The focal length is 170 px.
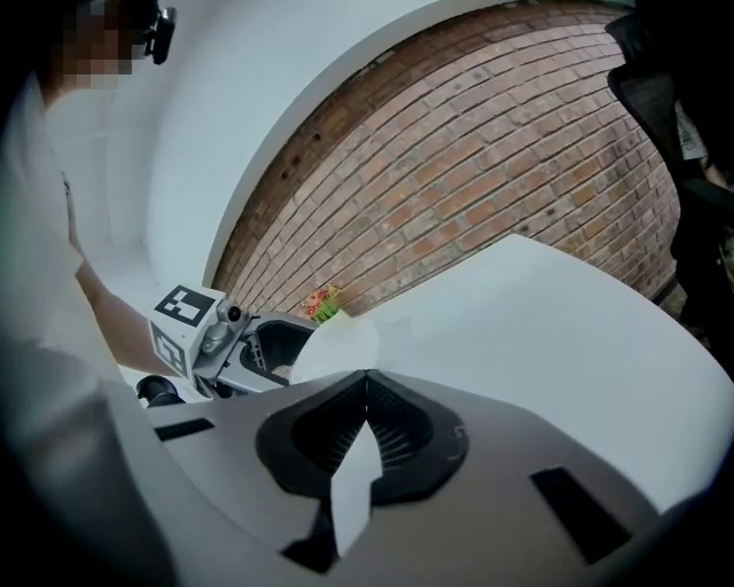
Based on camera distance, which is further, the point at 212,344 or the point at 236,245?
the point at 236,245

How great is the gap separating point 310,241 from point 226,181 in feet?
1.381

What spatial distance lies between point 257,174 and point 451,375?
824 millimetres

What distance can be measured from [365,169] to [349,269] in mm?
348

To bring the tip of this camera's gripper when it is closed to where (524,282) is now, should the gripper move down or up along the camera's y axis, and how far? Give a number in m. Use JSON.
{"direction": "up", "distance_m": 0.068}

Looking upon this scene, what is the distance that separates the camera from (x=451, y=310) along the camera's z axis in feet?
1.044

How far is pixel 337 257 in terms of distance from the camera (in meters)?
0.634

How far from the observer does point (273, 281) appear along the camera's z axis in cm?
80.6

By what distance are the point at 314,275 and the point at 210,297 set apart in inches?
21.68

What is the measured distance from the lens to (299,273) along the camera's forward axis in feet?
2.380

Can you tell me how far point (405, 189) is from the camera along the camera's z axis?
1.545 feet

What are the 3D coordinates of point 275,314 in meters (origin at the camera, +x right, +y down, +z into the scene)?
(-0.123, 0.031, 0.215)

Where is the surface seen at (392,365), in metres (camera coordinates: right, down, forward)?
(0.042, 0.128, 0.288)

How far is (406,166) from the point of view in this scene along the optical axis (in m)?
0.441

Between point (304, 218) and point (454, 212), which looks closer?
point (454, 212)

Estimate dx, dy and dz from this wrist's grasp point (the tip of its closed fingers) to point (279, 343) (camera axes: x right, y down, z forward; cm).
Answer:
(-11.2, 1.6, 10.6)

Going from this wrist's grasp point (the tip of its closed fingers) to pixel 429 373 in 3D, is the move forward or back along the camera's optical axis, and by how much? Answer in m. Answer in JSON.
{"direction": "forward", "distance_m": 0.114}

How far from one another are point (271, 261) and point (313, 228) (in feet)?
1.010

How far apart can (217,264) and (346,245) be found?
2.836 feet

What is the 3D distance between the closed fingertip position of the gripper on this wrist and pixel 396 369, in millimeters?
189

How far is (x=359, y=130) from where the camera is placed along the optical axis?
1.408 ft

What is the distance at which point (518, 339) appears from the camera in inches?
6.44

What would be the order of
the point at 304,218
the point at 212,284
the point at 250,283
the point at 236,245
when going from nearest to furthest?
the point at 304,218 → the point at 236,245 → the point at 250,283 → the point at 212,284

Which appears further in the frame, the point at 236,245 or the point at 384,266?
the point at 236,245

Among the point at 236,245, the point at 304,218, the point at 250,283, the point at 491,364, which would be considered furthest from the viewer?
the point at 250,283

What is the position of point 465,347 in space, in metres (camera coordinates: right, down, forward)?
(0.133, 0.078, 0.216)

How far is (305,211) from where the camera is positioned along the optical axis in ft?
1.965
